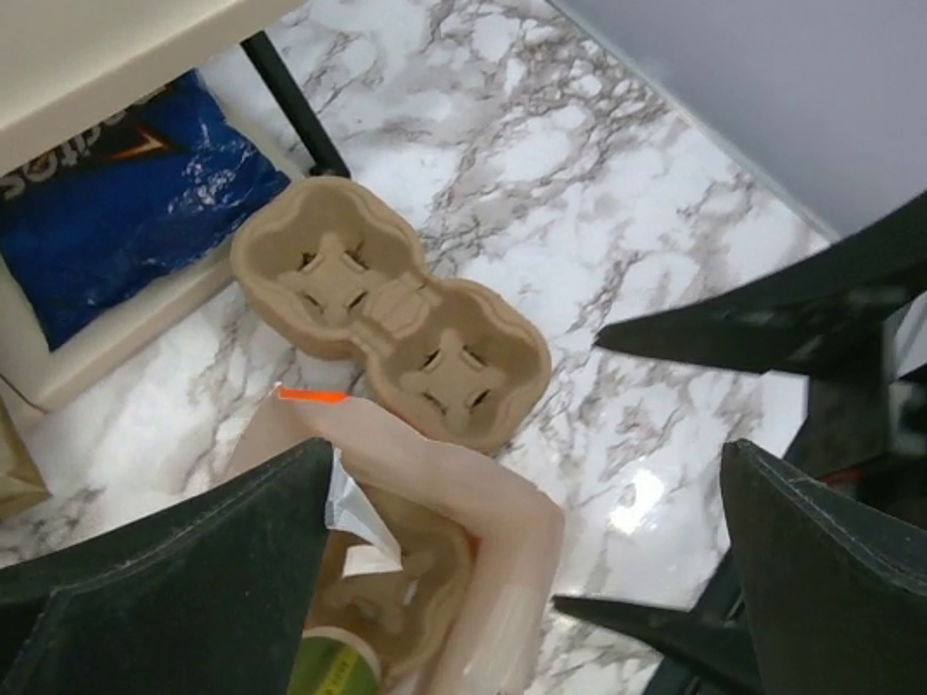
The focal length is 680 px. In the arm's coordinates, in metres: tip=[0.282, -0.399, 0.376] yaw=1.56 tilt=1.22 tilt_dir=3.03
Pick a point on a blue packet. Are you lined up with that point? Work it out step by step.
Blue packet: pixel (127, 203)
Spot straight below the gripper: (410, 550)
Offset right in the picture ≈ -0.190 m
Offset up in the picture ≈ 0.199 m
Picture right, in the arm's axes = (cos(yaw), sin(yaw)) = (cos(1.56), sin(1.56)) = (0.011, 1.000)
Picture up, in the arm's axes = (-sin(yaw), cos(yaw)) = (-1.000, 0.011)
Move = offset right × picture right + offset up × picture up = -0.190 × (0.011, 1.000) + 0.199 × (-1.000, 0.011) = (-0.201, -0.188) m
Target = tip + move = (0.282, -0.399) + (-0.201, -0.188) = (0.081, -0.587) m
Length of the move = √((-0.201)² + (-0.188)²) = 0.275 m
Lined up (within 0.02 m)? 0.275 ≥ 0.02, so no
